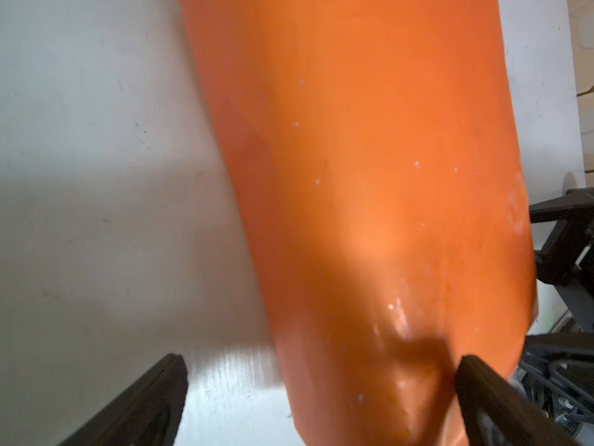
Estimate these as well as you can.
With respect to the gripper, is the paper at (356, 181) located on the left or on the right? right
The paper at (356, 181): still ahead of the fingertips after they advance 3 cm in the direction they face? nope
